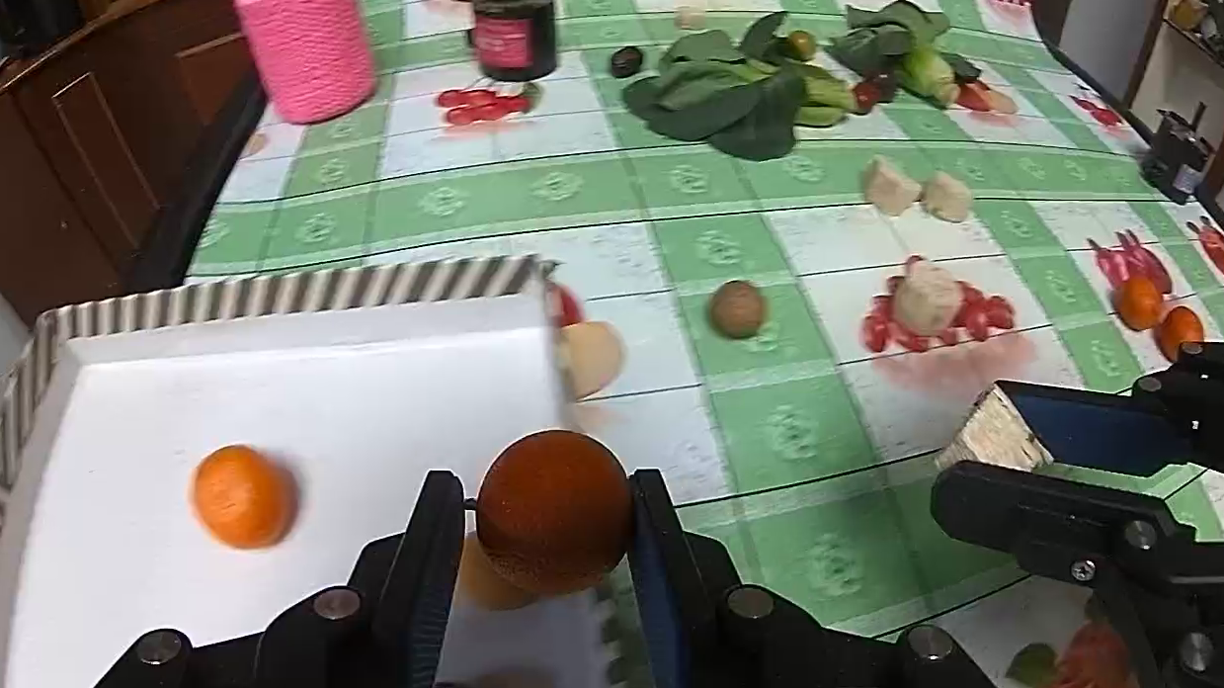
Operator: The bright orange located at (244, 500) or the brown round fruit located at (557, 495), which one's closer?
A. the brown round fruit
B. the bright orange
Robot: A. the brown round fruit
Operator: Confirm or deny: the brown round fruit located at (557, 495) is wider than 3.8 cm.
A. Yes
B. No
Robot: B. No
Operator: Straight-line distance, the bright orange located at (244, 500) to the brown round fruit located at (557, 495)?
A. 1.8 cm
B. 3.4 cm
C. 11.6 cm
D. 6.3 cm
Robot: C. 11.6 cm
